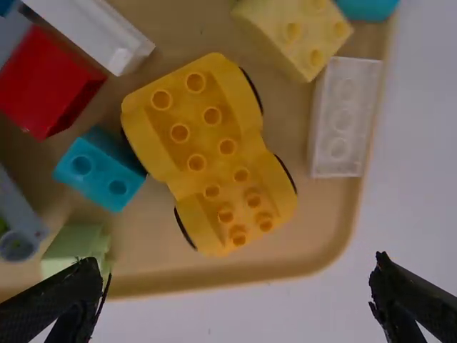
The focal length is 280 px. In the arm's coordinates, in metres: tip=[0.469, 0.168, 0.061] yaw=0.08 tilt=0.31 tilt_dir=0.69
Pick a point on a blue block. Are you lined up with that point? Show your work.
Blue block: pixel (101, 169)
Going straight down, the gripper lands at: (212, 220)
Error right in the picture: about -0.047 m
Error up in the picture: about 0.029 m
Picture right, in the arm's axes = (cos(yaw), sin(yaw)) = (cos(0.08), sin(0.08)) = (0.997, 0.080)
Picture up, in the arm's axes = (-sin(yaw), cos(yaw)) = (-0.080, 0.997)
Move = error right * picture right + error up * picture up = -0.047 * (0.997, 0.080) + 0.029 * (-0.080, 0.997) = (-0.049, 0.025) m
Target = tip + move = (0.469, 0.168) + (-0.049, 0.025) = (0.420, 0.193) m
Length of the move = sqrt((-0.049)^2 + 0.025^2) = 0.055 m
Lined up (within 0.02 m)? 0.055 >= 0.02, so no
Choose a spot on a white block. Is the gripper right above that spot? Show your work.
White block: pixel (346, 118)
Going straight down, the gripper lands at: (212, 220)
Error right in the picture: about 0.078 m
Error up in the picture: about 0.046 m
Picture right, in the arm's axes = (cos(yaw), sin(yaw)) = (cos(0.08), sin(0.08)) = (0.997, 0.080)
Picture up, in the arm's axes = (-sin(yaw), cos(yaw)) = (-0.080, 0.997)
Move = error right * picture right + error up * picture up = 0.078 * (0.997, 0.080) + 0.046 * (-0.080, 0.997) = (0.074, 0.052) m
Target = tip + move = (0.469, 0.168) + (0.074, 0.052) = (0.543, 0.220) m
Length of the move = sqrt(0.074^2 + 0.052^2) = 0.090 m
Lined up (within 0.02 m)? 0.090 >= 0.02, so no
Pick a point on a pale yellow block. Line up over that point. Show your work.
Pale yellow block: pixel (296, 32)
Going straight down, the gripper lands at: (212, 220)
Error right in the picture: about 0.041 m
Error up in the picture: about 0.085 m
Picture right, in the arm's axes = (cos(yaw), sin(yaw)) = (cos(0.08), sin(0.08)) = (0.997, 0.080)
Picture up, in the arm's axes = (-sin(yaw), cos(yaw)) = (-0.080, 0.997)
Move = error right * picture right + error up * picture up = 0.041 * (0.997, 0.080) + 0.085 * (-0.080, 0.997) = (0.034, 0.088) m
Target = tip + move = (0.469, 0.168) + (0.034, 0.088) = (0.503, 0.256) m
Length of the move = sqrt(0.034^2 + 0.088^2) = 0.094 m
Lined up already (within 0.02 m)? 0.094 >= 0.02, so no
